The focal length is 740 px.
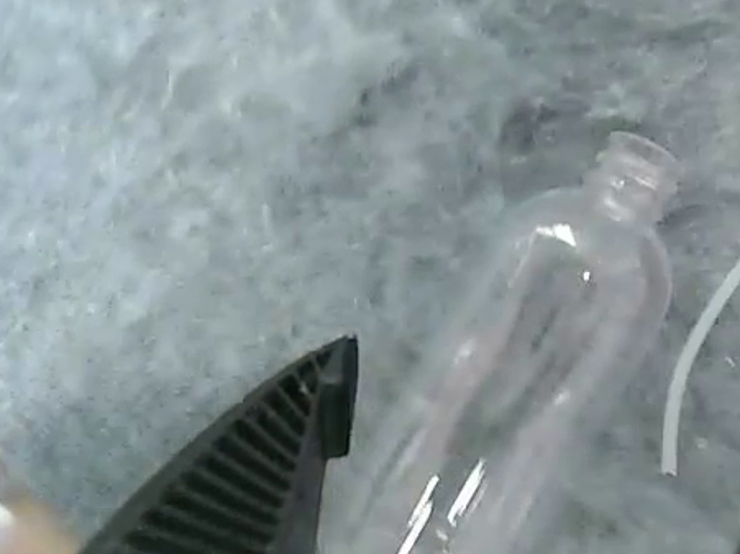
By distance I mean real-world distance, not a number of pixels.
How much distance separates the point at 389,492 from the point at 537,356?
5.2 centimetres

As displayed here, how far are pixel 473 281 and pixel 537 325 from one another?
0.020m

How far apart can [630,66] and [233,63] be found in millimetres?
110

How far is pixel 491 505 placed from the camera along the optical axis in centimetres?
19.0

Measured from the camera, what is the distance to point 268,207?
0.207m

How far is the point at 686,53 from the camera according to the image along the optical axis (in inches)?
7.36

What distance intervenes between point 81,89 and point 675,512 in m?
0.198

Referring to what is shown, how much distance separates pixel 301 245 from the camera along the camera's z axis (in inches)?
8.06

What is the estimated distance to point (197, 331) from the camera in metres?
0.209

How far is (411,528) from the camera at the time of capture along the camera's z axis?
193 mm

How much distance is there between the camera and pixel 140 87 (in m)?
0.216

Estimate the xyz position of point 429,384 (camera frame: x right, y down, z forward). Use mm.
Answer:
(16, 28, 195)

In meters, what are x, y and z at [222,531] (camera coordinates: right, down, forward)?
(-0.018, 0.031, 0.094)

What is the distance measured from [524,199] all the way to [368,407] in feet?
0.227

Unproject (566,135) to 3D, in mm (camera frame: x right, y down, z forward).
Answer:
(52, -38, 192)

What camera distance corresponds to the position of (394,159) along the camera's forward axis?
7.91 inches

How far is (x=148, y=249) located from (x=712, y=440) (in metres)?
0.158

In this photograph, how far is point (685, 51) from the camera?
187mm
